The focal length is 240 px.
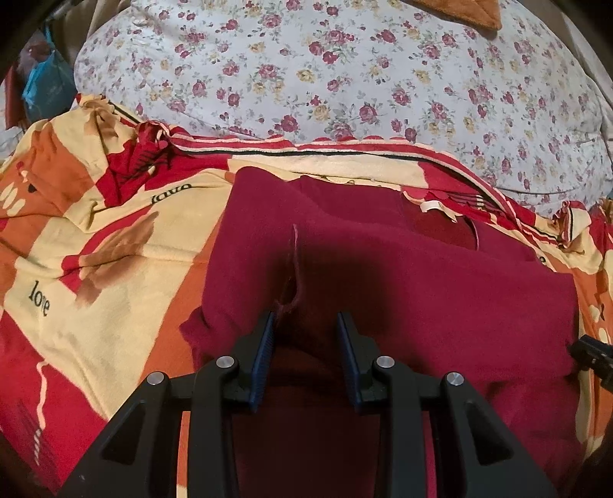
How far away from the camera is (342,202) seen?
215mm

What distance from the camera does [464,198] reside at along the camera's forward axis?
0.929 feet

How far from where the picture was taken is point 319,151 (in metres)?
0.288

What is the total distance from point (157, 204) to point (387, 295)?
0.239 meters

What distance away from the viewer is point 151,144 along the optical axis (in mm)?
262

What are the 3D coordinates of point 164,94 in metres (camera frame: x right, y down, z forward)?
(-0.236, -0.270, 0.266)

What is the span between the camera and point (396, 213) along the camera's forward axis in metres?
0.217

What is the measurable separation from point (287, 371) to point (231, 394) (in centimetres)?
5.2

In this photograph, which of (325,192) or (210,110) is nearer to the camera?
(325,192)

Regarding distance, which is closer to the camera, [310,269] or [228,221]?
[310,269]

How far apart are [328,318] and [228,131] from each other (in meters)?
0.303

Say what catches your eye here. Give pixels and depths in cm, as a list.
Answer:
- dark red garment (401, 290): 13.5 cm
- floral pillow (345, 77): 25.2 cm

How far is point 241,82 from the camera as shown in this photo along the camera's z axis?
0.266 metres

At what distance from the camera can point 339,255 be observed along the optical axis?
14.0 cm

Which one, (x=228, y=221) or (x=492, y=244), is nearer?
(x=228, y=221)

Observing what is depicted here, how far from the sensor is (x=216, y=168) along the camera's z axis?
0.261 m

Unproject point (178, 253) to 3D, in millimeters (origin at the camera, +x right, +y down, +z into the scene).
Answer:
(-104, -3, 171)

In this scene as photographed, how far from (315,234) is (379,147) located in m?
0.219
